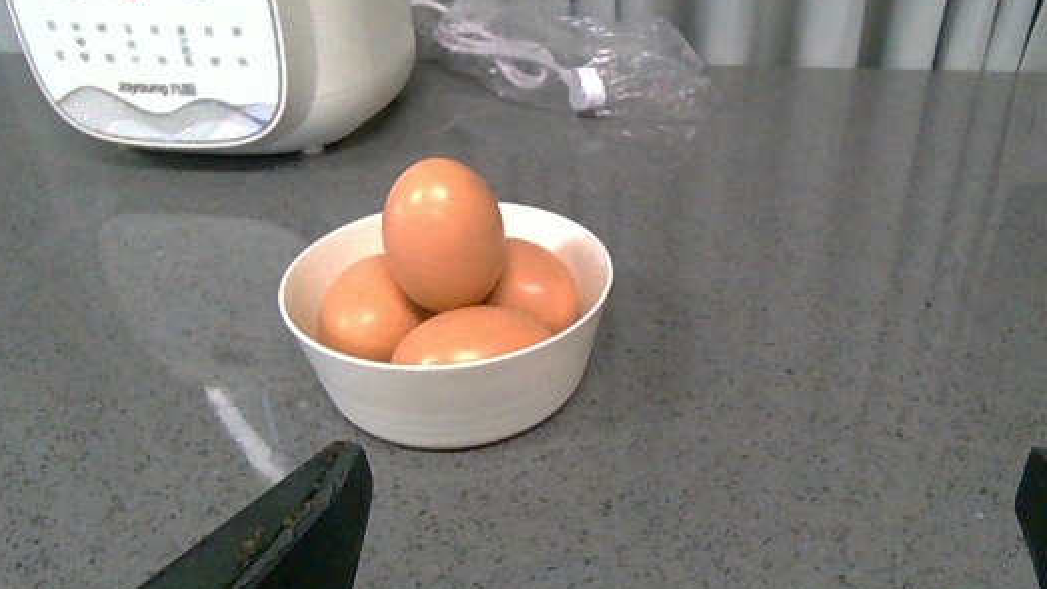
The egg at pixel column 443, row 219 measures four centimetres across.
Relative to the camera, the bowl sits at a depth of twenty-six centimetres.
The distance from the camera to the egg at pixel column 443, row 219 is twenty-seven centimetres.
